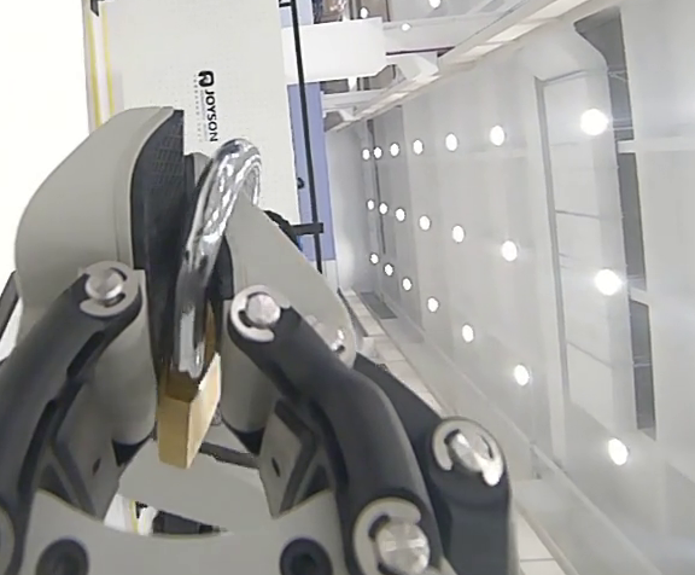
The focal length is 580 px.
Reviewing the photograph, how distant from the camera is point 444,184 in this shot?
11.385 m

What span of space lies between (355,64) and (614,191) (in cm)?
418.2

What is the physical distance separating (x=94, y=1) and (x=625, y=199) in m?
7.982

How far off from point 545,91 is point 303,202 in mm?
7422

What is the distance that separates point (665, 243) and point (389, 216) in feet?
15.397

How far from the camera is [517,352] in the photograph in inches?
423.59

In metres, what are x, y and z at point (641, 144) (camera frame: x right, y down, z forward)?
(3.899, -1.937, 8.526)

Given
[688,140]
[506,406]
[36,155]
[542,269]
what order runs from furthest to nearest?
[506,406], [542,269], [688,140], [36,155]

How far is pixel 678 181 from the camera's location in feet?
26.820

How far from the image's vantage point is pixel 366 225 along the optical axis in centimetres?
1183.0

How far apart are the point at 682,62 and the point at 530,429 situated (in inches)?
236.52

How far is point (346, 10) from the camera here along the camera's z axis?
10089mm

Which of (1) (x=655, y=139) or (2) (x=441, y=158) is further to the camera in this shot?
(2) (x=441, y=158)

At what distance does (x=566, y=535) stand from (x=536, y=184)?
5180mm

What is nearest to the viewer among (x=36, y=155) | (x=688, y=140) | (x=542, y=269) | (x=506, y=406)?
(x=36, y=155)

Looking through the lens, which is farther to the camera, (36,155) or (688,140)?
(688,140)

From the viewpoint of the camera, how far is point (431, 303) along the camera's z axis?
12.185 m

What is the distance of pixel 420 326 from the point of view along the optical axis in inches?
484.83

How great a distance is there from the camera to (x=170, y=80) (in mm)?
2938

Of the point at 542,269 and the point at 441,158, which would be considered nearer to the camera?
the point at 542,269

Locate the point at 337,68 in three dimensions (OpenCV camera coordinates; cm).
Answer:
(-8.6, -361.1, 944.7)

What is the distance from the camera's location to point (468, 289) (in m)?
11.333

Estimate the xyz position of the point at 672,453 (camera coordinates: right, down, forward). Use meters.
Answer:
(3.982, 2.007, 8.686)
